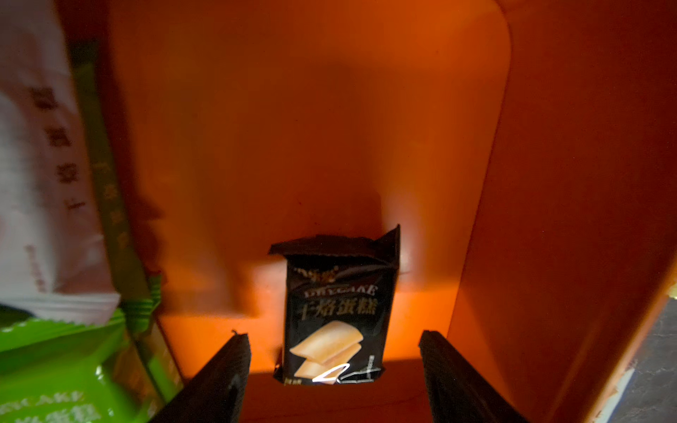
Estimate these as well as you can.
Is the storage box near (549, 183) positioned less than 2 inches from the arm's fingertips?
Answer:
nope
Is the black cookie packet near (335, 314) positioned less than 1 inch from the arm's fingertips?
Answer:
yep
